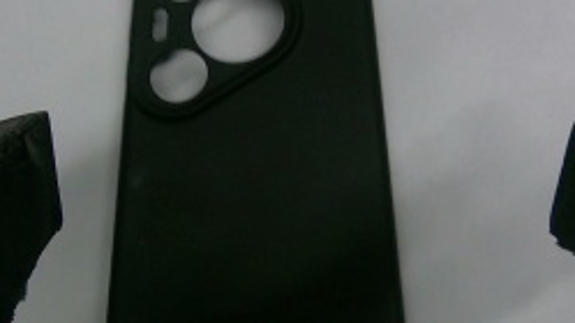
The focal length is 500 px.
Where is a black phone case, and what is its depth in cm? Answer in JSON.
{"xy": [257, 289], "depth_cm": 13.2}
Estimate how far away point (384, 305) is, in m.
0.129
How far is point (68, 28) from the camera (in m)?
0.174
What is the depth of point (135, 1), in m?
0.172
